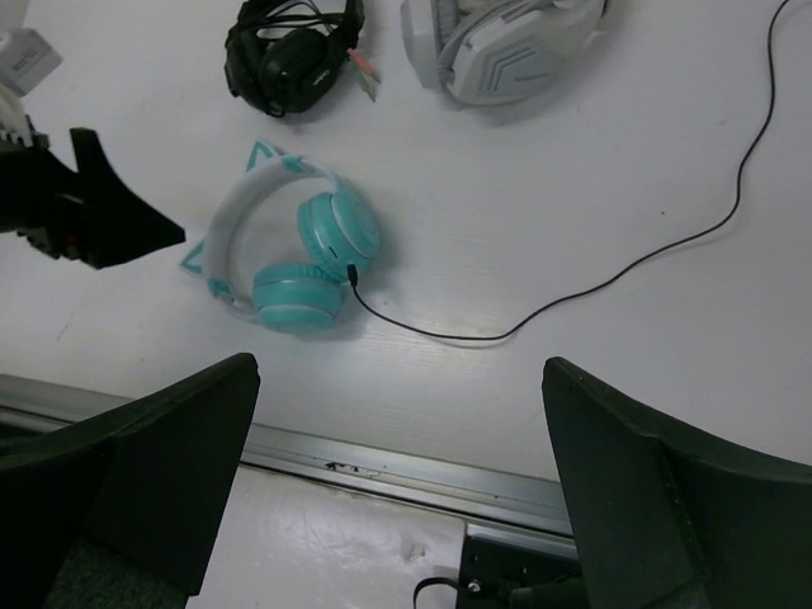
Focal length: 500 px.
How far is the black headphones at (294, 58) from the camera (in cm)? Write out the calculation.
Real size ≈ 12.4 cm
Opposite edges: (227, 58), (345, 58)
Size in pixels = 345 − 227 = 118 px
Distance from the camera = focal length × real size / size in pixels = 500 × 12.4 / 118 = 52.5 cm
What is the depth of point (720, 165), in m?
0.417
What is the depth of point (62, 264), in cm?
64.3
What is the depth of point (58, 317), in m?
0.626
